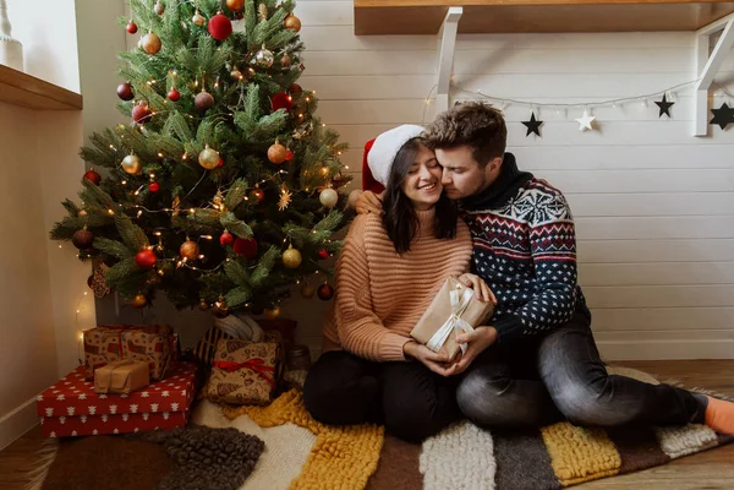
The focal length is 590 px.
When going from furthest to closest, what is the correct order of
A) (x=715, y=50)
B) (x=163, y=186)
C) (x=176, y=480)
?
(x=715, y=50) > (x=163, y=186) > (x=176, y=480)

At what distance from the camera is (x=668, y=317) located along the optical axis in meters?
2.13

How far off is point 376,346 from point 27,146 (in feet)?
3.65

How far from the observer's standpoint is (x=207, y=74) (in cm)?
152

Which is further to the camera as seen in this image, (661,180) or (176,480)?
(661,180)

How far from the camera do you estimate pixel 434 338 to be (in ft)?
4.88

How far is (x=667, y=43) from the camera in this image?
2.02 m

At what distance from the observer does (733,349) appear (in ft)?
6.97

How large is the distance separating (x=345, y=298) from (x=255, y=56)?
2.20 feet

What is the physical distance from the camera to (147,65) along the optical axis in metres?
1.58

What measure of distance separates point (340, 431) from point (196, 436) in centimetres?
35

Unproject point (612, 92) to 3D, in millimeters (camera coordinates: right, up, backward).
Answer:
(837, 520, -2027)

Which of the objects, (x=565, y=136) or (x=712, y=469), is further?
(x=565, y=136)

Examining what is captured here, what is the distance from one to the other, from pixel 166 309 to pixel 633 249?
1.66 m

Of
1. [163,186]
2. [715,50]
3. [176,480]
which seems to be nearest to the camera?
[176,480]

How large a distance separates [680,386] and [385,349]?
98 centimetres

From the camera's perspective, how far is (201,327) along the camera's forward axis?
2.13 metres

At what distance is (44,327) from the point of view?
170cm

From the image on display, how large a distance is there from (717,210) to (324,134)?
1.41 metres

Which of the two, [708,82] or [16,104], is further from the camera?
[708,82]

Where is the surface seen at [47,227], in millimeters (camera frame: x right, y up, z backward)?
(-922, 51, -1713)

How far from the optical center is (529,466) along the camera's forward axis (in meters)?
1.33

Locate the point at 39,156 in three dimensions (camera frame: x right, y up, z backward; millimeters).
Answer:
(-938, 254, -1704)
